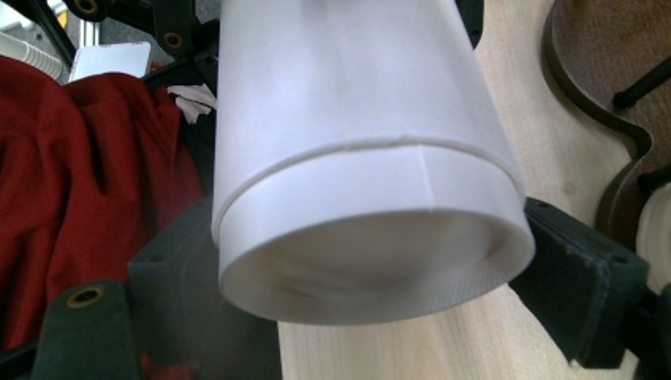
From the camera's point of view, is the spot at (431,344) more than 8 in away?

no

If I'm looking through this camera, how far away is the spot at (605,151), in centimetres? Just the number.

15.9

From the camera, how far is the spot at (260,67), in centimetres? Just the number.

7.1

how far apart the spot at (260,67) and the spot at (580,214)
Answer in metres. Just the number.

0.158

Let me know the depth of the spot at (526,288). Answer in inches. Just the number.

3.2

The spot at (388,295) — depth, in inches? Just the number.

3.4

